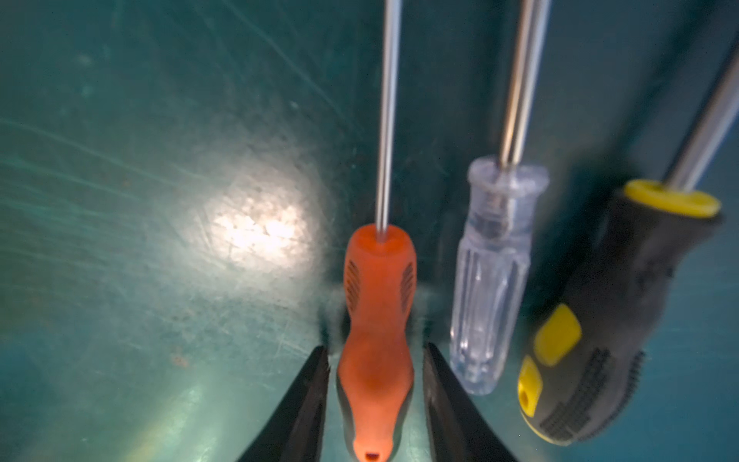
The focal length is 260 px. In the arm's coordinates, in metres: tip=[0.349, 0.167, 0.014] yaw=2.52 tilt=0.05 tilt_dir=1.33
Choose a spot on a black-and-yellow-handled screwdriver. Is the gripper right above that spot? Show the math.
Black-and-yellow-handled screwdriver: at (607, 340)
Where the gripper would land: (369, 372)
Error right in the image ≈ 0.059 m
Error up in the image ≈ 0.036 m
Image right, in the arm's axes = (cos(yaw), sin(yaw)) = (cos(2.52), sin(2.52)) = (-0.813, 0.582)
Image up, in the arm's axes = (-sin(yaw), cos(yaw)) = (-0.582, -0.813)
Move = error right × image right + error up × image up = 0.059 × (-0.813, 0.582) + 0.036 × (-0.582, -0.813) = (-0.069, 0.005) m
Target = tip + move = (0.349, 0.167) + (-0.069, 0.005) = (0.280, 0.172) m
Length of the move = √((-0.069)² + 0.005²) = 0.069 m
Lined up (within 0.02 m)? 0.069 ≥ 0.02, so no
